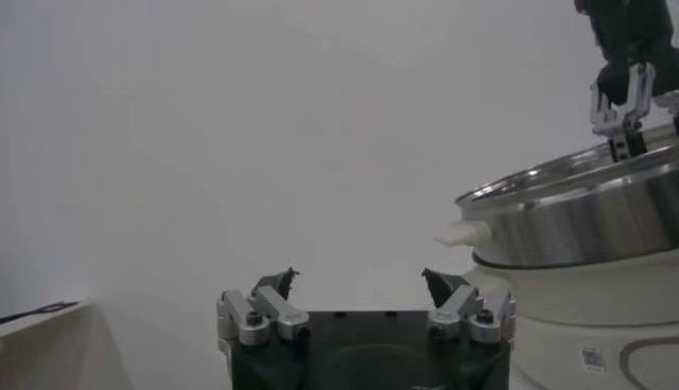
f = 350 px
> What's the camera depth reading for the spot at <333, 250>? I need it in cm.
70 cm.
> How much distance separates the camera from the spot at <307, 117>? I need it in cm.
68 cm.
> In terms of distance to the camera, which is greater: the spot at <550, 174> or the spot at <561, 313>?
The spot at <550, 174>.
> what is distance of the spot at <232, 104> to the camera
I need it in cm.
67 cm.
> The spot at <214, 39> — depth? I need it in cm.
65 cm.
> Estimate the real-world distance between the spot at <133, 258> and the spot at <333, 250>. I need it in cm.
38 cm.
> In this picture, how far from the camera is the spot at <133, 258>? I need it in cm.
65 cm.
